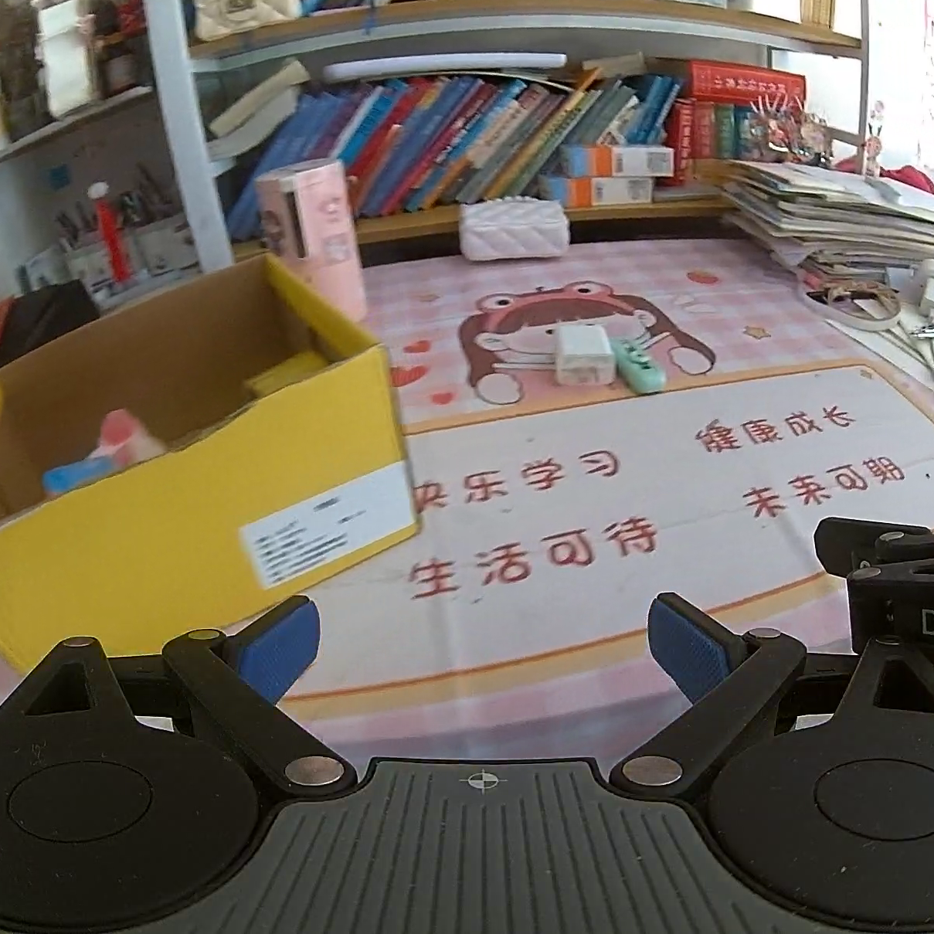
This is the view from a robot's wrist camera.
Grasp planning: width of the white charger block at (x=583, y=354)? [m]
That'd be about 0.044 m.
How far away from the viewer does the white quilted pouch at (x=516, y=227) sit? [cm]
60.6 cm, roughly.
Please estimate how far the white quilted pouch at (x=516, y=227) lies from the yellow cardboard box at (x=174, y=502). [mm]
It comes to 505 mm.
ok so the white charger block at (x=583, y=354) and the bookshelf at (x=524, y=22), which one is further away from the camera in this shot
The bookshelf sits farther back.
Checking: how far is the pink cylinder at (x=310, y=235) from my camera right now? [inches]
That's 18.0 in.
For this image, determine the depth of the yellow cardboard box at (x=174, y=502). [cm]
I'd estimate 21.9 cm.
